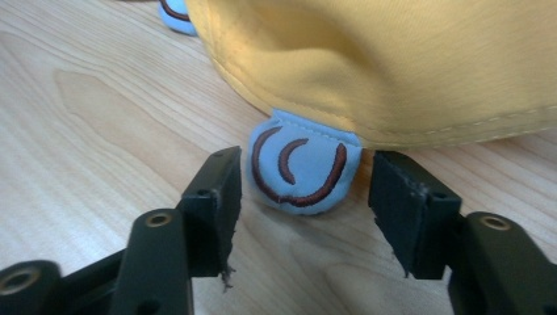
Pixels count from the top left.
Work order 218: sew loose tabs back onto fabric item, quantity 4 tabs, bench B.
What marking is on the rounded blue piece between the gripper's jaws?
It has dark brown curved lines on it.
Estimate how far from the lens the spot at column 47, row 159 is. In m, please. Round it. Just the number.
0.13
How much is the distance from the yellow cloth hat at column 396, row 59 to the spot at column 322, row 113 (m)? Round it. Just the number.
0.04
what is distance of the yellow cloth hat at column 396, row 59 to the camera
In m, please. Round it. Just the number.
0.07
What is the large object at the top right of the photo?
It is a piece of yellow cloth.
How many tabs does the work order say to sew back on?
The work order says to sew back on 4 tabs.
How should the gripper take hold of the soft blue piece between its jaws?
Pinch it gently from both sides.
